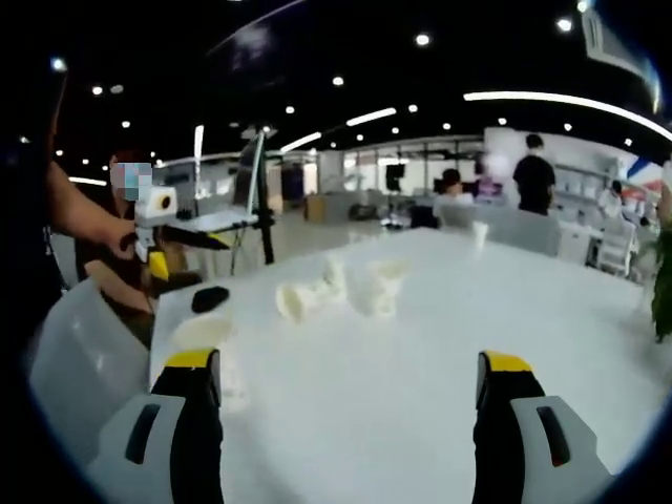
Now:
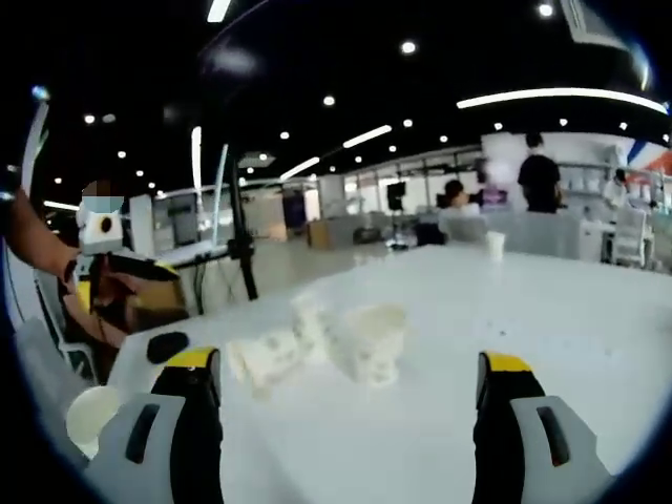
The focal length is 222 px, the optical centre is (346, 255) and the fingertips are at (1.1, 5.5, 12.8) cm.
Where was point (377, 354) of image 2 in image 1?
[386, 291]
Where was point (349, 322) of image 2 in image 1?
[368, 272]
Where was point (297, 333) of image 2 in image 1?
[328, 281]
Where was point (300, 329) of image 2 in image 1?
[330, 278]
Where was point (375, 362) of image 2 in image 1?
[384, 298]
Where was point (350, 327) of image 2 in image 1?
[369, 274]
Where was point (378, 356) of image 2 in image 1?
[387, 293]
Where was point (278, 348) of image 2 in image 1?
[316, 290]
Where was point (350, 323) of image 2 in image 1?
[369, 272]
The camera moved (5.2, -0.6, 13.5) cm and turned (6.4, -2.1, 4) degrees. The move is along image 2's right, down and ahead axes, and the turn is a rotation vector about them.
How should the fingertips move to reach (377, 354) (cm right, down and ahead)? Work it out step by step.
In image 1: (386, 291)
Lens distortion: too large to triangulate
Depth ≈ 20.0 cm
Right of the camera ≈ 3.1 cm
Down from the camera ≈ 9.7 cm
Offset = (right, down, depth) - fingertips = (3.1, 9.7, 20.0) - (1.1, 5.5, 12.8) = (2.0, 4.2, 7.2) cm
Between the fingers? no
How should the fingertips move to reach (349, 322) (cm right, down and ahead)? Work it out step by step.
In image 1: (368, 272)
Lens distortion: small
With the camera's turn undone = (368, 272) rotated by (-6.4, 2.1, -4) degrees = (379, 295)
Shift in x = 379 - 349 = 30 px
Pixels from centre = 379 - 346 = 33 px
Depth = (focal length * move right - pixels from centre * move ahead) / shift = (222 * 5.2 - 33 * 13.5) / 30 = (1154.4 - 445.5) / 30 = 708.9 / 30 = 23.6 cm
Right of the camera ≈ 0.3 cm
Down from the camera ≈ 7.4 cm
Offset = (right, down, depth) - fingertips = (0.3, 7.4, 23.6) - (1.1, 5.5, 12.8) = (-0.8, 1.9, 10.8) cm
Between the fingers? no
